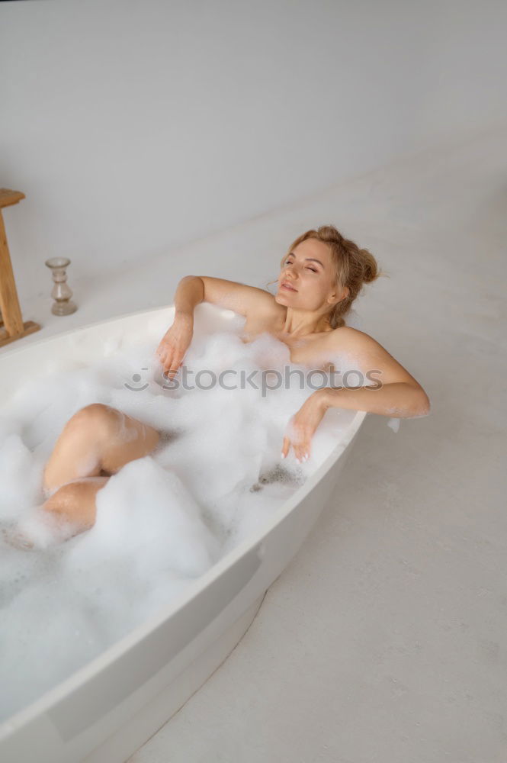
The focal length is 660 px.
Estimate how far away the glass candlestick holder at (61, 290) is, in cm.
251.2
